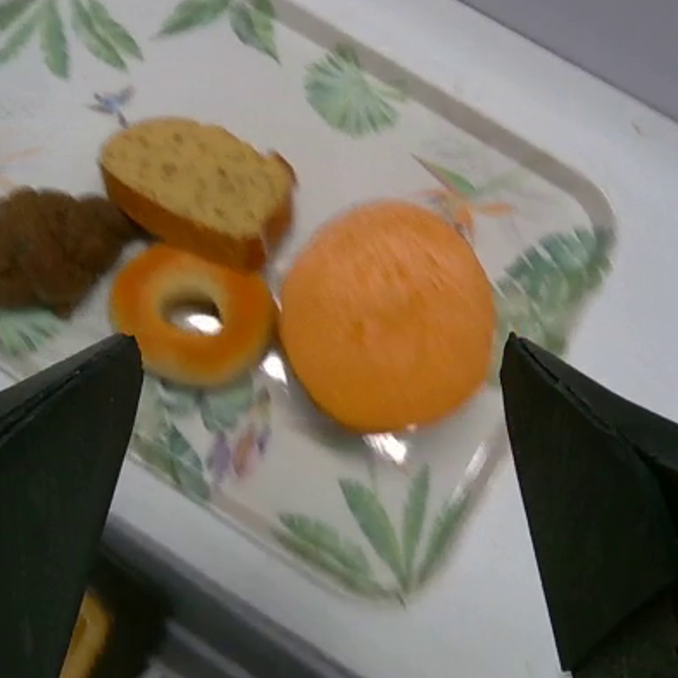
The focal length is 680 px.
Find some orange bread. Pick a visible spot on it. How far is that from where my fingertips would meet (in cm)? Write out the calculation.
Where the fingertips would meet: pixel (320, 353), depth ≈ 14.9 cm
Orange bread: pixel (385, 301), depth ≈ 33.7 cm
Forward = object depth − fingertip depth = 33.7 − 14.9 = 18.8 cm
Right of the fingertips ≈ 2.4 cm
Down from the fingertips ≈ -0.5 cm
Total distance = √(forward² + right² + down²) = √(18.8² + 2.4² + (-0.5)²) = 19.0 cm
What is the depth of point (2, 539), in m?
0.090
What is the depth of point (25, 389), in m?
0.107
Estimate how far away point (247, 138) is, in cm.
45.6
